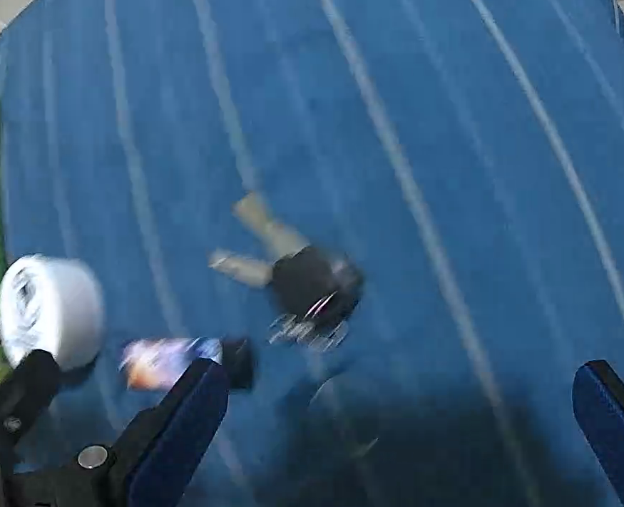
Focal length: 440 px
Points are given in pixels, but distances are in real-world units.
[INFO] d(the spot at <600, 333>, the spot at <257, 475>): 17.2 cm
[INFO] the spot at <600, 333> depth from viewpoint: 14.9 cm
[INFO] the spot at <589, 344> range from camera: 15.1 cm
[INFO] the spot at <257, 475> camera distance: 19.5 cm
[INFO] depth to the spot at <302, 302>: 18.6 cm
